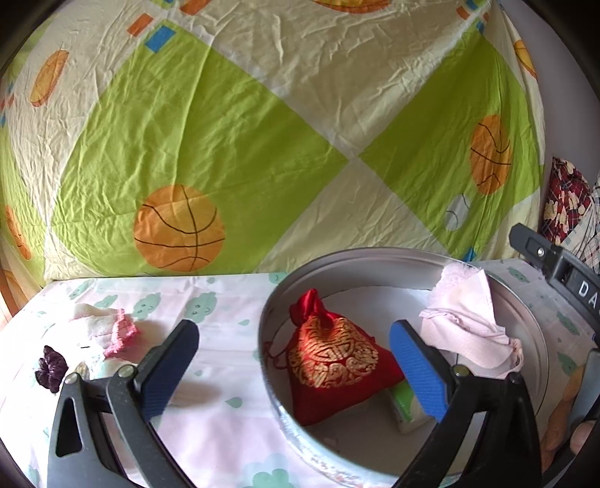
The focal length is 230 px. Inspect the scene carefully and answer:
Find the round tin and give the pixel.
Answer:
[521,323]

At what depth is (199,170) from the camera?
0.837 feet

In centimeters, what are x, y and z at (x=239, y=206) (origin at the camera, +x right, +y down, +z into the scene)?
(-7.2, -6.6, 29.2)

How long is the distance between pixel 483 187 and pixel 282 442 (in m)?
0.484

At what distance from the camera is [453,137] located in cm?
27.3

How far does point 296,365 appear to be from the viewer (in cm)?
14.3

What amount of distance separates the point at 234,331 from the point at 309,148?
0.778 ft

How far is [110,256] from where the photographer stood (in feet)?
0.987

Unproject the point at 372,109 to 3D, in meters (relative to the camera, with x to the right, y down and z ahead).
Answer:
(0.103, -0.192, 0.241)

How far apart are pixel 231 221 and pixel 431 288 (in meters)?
0.292

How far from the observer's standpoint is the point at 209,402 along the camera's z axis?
0.159m

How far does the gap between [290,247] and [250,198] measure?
3.97 inches

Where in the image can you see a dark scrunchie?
(50, 368)

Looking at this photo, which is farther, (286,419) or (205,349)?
(205,349)

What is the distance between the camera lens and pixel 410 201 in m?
0.325

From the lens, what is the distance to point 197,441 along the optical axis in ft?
0.401

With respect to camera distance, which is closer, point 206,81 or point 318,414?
point 318,414

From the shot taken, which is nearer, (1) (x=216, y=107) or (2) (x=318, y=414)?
(2) (x=318, y=414)

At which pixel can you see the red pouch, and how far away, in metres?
[333, 360], 0.132 metres

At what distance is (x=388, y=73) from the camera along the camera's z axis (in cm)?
21.6
